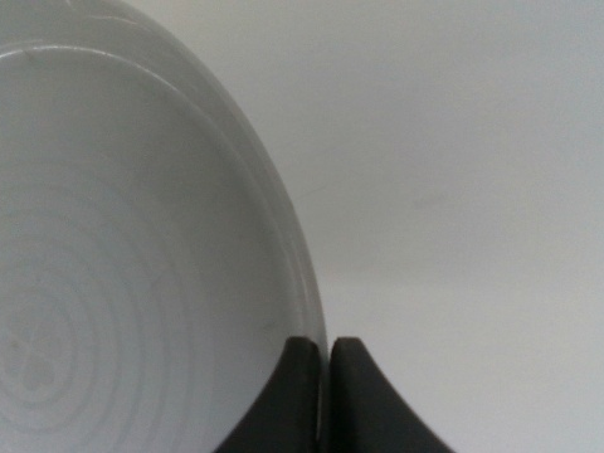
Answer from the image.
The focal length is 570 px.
the grey bowl at x=55, y=277 camera depth	165 millimetres
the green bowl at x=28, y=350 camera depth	not in the image
pale table position in the image	x=495, y=366
